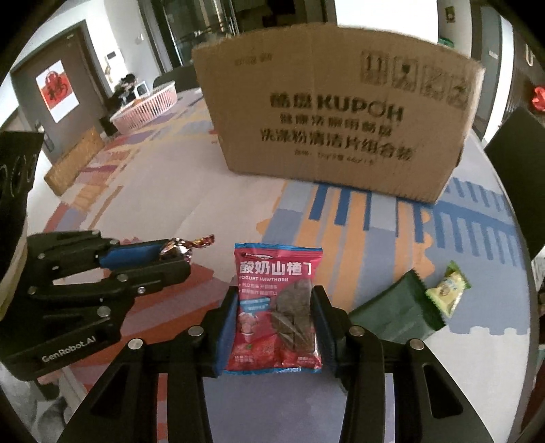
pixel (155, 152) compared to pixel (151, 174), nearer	pixel (151, 174)
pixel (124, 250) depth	11.3 cm
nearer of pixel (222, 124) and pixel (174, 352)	pixel (174, 352)
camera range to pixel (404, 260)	14.7 cm
